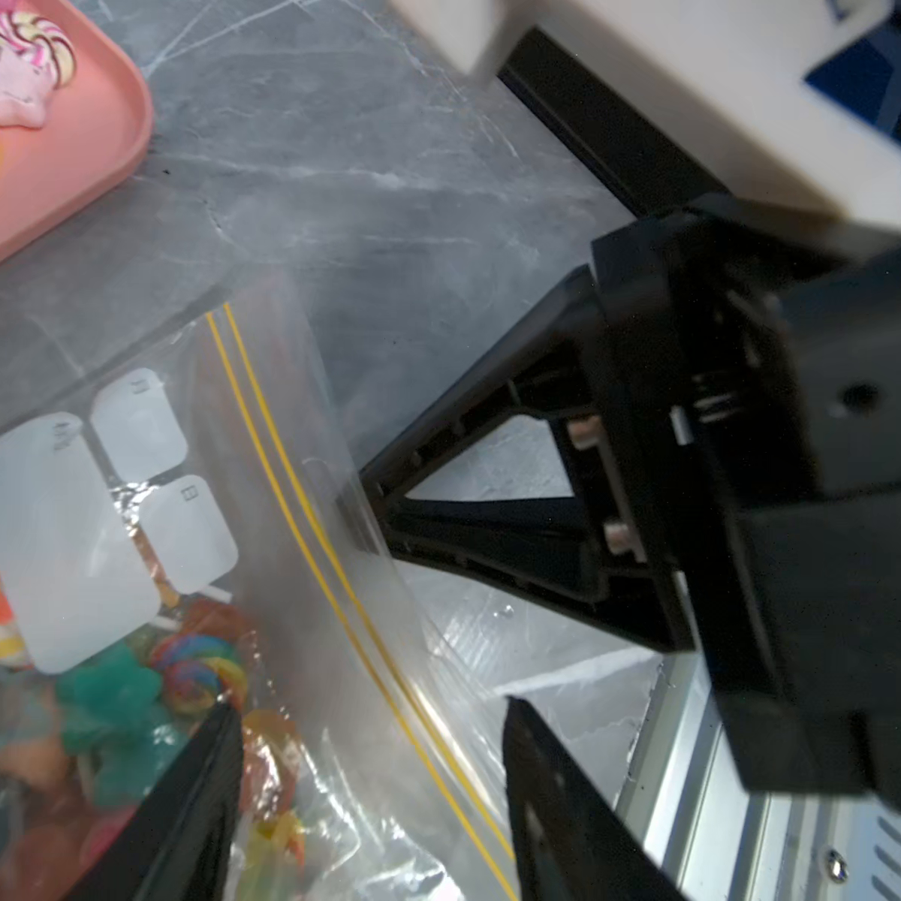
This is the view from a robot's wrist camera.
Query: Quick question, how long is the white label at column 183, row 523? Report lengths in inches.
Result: 1.2
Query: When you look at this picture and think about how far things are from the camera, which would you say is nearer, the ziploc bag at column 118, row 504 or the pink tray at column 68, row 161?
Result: ziploc bag
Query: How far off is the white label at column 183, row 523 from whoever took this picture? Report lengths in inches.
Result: 5.7
